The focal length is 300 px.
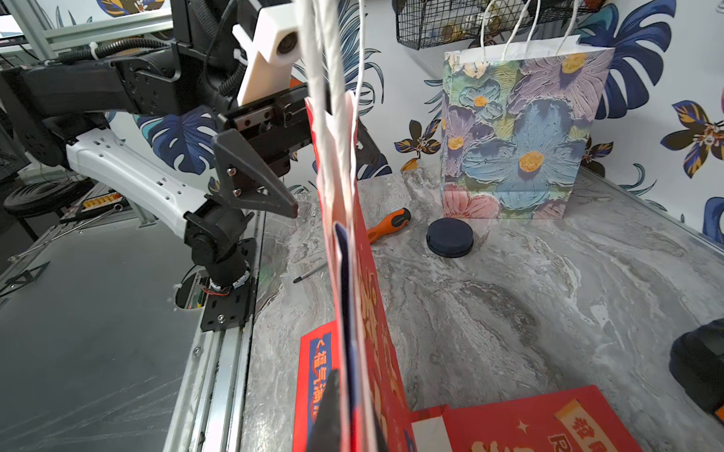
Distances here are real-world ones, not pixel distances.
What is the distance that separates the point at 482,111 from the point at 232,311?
50.8 centimetres

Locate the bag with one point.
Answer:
[373, 316]

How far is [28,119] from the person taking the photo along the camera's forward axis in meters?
0.357

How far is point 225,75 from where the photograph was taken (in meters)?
0.294

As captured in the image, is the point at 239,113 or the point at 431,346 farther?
the point at 431,346

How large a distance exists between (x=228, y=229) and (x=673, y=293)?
0.645 m

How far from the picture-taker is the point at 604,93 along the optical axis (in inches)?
25.58

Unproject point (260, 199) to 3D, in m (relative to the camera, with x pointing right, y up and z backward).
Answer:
(-0.088, 0.022, -0.252)

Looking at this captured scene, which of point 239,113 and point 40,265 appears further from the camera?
point 40,265

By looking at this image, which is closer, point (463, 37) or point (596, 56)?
point (596, 56)

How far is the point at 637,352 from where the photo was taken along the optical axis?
38.3cm

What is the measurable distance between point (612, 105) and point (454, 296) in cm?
53.2

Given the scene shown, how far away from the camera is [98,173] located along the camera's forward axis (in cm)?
41.1

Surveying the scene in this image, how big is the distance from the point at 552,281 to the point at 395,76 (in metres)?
0.518

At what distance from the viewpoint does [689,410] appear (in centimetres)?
33.5

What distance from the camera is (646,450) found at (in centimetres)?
31.3

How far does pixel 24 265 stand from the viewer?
0.646m

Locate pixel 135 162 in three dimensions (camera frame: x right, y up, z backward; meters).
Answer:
(-0.336, 0.088, -0.423)
